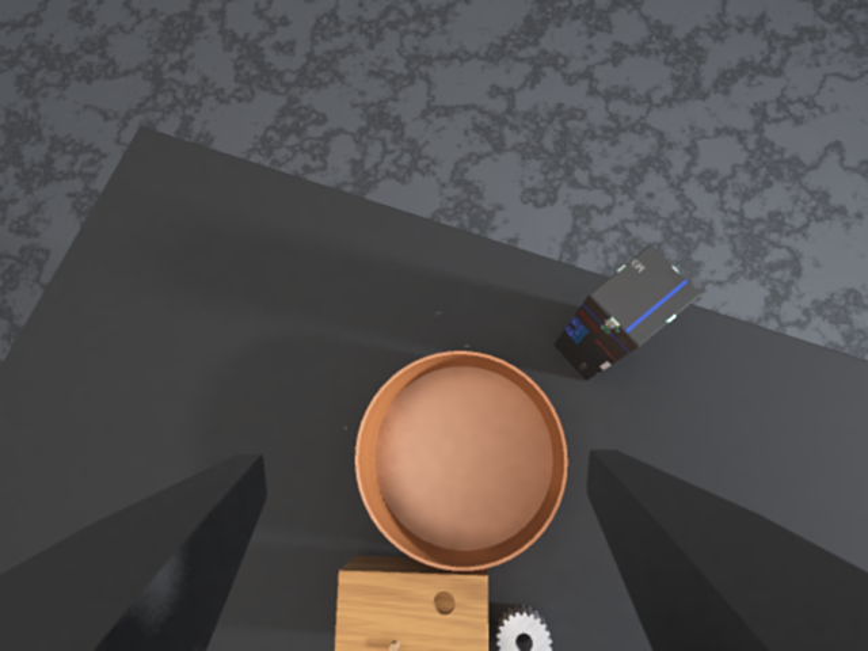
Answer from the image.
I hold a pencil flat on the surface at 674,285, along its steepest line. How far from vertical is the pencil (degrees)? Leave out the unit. 90
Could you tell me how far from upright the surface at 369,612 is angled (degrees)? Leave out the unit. 90
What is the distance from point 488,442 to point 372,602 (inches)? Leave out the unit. 4.8
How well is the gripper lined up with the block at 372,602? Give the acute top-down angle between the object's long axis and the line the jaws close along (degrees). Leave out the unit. 1
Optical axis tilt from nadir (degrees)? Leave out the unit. 15
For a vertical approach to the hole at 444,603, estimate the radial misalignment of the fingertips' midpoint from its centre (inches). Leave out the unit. 3.2
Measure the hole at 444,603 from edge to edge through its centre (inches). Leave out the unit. 0.5
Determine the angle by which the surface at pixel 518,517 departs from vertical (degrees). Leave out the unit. 89
